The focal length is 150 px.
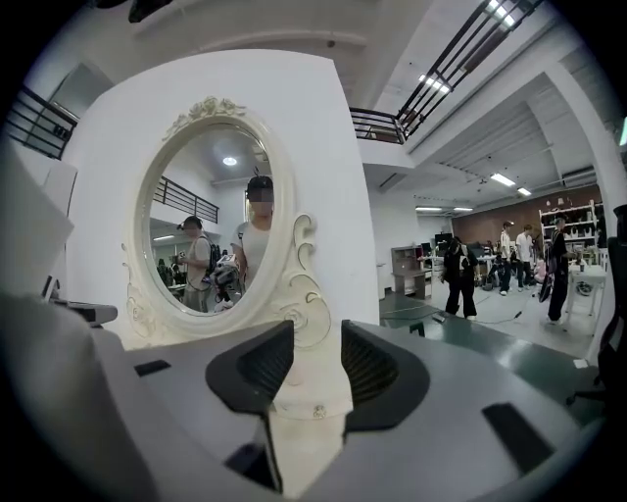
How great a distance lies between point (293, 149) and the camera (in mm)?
337

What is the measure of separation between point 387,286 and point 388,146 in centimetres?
294.0

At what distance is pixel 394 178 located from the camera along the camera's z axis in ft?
9.085

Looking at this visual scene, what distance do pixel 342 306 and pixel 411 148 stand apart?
2.838m

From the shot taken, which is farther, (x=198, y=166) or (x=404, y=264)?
(x=404, y=264)

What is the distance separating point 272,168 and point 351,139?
26.8cm

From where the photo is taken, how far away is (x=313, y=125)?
364 mm

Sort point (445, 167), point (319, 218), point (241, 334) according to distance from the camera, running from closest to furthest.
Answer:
1. point (241, 334)
2. point (319, 218)
3. point (445, 167)

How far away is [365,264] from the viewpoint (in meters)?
0.380

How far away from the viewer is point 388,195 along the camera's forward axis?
3.375m

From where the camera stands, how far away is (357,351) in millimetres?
85

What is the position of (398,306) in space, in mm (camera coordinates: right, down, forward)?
(1470, 1007, 2380)

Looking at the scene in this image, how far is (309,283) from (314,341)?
139 millimetres

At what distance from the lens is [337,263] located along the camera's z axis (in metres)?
0.367

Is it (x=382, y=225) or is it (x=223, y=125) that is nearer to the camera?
(x=223, y=125)

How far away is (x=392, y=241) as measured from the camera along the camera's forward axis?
3330 mm

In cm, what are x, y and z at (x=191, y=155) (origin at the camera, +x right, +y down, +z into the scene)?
(-38.0, -28.9, 32.7)
